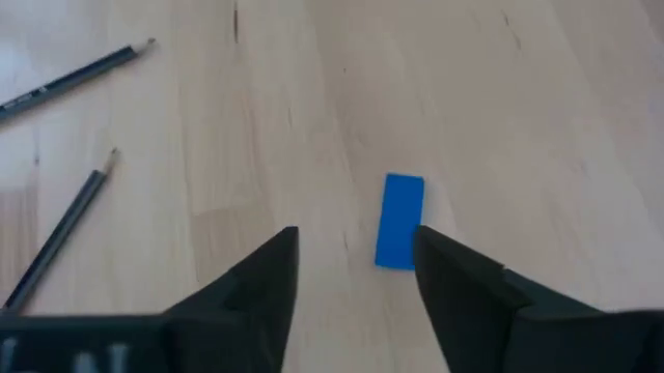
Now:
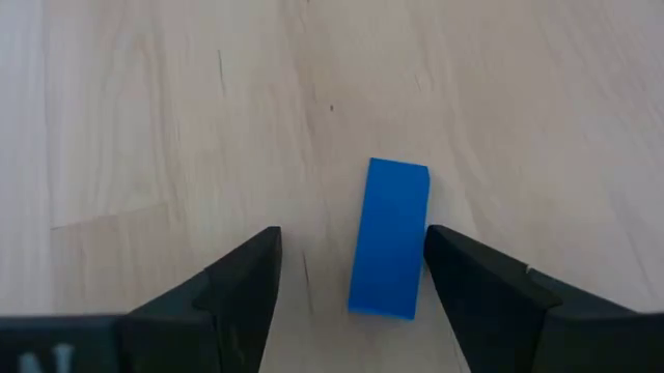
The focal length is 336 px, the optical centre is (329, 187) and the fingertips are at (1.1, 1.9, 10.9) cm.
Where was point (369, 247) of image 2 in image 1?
[385, 234]
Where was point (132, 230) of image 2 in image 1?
[238, 219]
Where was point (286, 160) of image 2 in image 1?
[332, 174]
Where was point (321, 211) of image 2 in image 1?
[355, 208]
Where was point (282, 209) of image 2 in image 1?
[330, 207]
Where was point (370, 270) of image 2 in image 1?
[386, 244]
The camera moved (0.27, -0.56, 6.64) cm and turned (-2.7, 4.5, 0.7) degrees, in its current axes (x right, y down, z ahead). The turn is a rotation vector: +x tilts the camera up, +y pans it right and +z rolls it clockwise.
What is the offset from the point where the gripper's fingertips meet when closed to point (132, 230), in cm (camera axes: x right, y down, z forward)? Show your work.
In image 1: (238, 219)
Lens distortion: small
Without the rotation = (238, 219) rotated by (2.7, -4.5, -0.7) degrees = (210, 205)
Parallax in x = 210 − 132 = 78 px
Pixels from centre = 210 − 329 = -119 px
Depth = (focal length × move right − pixels from centre × move ahead) / parallax = (336 × 0.27 − (-119) × 6.64) / 78 = (90.72 − (-790.16)) / 78 = 880.88 / 78 = 11.3 cm
Right of the camera = (x − centre x) × depth / focal length = (132 − 329) × 11.3 / 336 = -6.6 cm
Down from the camera = (y − centre y) × depth / focal length = (230 − 187) × 11.3 / 336 = 1.4 cm
From the fingertips = (right, down, depth) − fingertips = (-6.6, 1.4, 11.3) − (1.1, 1.9, 10.9) = (-7.7, -0.5, 0.4) cm
Between the fingers? no
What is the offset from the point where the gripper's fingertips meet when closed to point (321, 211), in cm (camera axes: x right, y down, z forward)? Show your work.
In image 1: (355, 208)
Lens distortion: small
Without the rotation = (355, 208) rotated by (2.7, -4.5, -0.7) degrees = (329, 192)
Parallax in y = 192 − 211 = -19 px
Pixels from centre = 192 − 187 = 5 px
Depth = (focal length × move down − pixels from centre × move ahead) / parallax = (336 × (-0.56) − 5 × 6.64) / (-19) = (-188.16 − 33.2) / (-19) = -221.36 / (-19) = 11.7 cm
Right of the camera = (x − centre x) × depth / focal length = (321 − 329) × 11.7 / 336 = -0.3 cm
Down from the camera = (y − centre y) × depth / focal length = (211 − 187) × 11.7 / 336 = 0.8 cm
From the fingertips = (right, down, depth) − fingertips = (-0.3, 0.8, 11.7) − (1.1, 1.9, 10.9) = (-1.4, -1.1, 0.8) cm
Between the fingers? maybe
